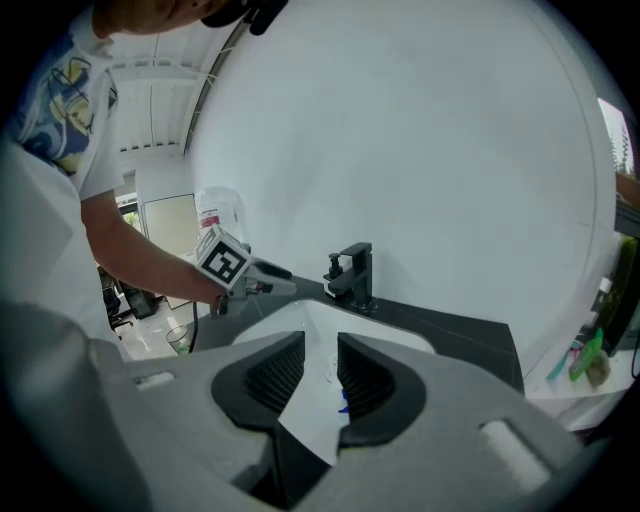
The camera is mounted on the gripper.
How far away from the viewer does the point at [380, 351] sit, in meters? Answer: approximately 0.073 m
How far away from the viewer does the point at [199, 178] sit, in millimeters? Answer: approximately 1539 mm
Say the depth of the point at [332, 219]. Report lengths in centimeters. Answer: approximately 47.7 cm
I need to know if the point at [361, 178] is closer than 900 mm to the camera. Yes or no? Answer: yes
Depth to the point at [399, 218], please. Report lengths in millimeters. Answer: approximately 345 mm
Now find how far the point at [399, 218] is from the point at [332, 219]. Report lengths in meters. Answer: approximately 0.207 m
